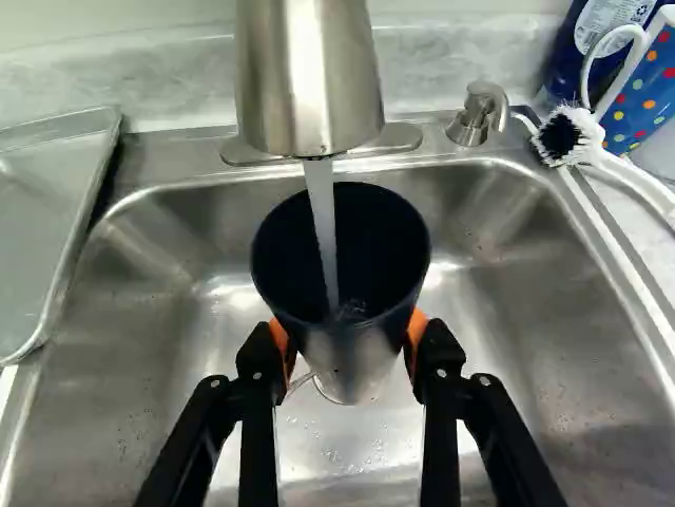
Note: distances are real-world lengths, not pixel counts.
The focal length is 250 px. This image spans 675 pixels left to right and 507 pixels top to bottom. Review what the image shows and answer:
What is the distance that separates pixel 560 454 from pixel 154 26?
701mm

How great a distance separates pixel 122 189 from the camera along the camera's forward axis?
0.961 ft

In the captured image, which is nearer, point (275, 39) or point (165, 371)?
point (275, 39)

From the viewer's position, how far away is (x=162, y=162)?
315mm

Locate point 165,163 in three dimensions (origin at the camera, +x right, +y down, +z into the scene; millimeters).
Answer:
(-232, -129, 314)

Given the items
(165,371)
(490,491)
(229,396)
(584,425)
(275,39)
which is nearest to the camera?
(275,39)

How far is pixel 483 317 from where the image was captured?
16.13 inches

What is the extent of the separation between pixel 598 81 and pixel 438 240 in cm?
27.0

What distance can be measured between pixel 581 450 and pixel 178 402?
19.97 inches

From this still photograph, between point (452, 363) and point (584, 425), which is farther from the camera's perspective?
point (584, 425)

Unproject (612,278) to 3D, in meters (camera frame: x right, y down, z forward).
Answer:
(0.266, 0.013, 0.246)

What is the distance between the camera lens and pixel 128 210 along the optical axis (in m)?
0.290

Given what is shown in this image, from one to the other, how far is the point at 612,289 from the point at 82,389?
51.9 centimetres

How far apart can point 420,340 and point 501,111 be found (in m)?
0.247

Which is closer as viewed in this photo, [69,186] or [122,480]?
[122,480]

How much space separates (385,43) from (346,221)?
1.003 feet

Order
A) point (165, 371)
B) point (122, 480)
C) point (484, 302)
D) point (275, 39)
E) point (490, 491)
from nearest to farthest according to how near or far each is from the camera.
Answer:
1. point (275, 39)
2. point (122, 480)
3. point (490, 491)
4. point (165, 371)
5. point (484, 302)

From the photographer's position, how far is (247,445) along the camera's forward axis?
92 mm

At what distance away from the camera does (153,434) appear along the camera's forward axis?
300 mm

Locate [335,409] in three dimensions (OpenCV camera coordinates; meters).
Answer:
(-0.019, 0.220, 0.381)

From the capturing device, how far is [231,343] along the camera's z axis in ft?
1.343

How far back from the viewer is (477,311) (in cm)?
41.8

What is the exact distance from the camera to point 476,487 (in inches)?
12.21
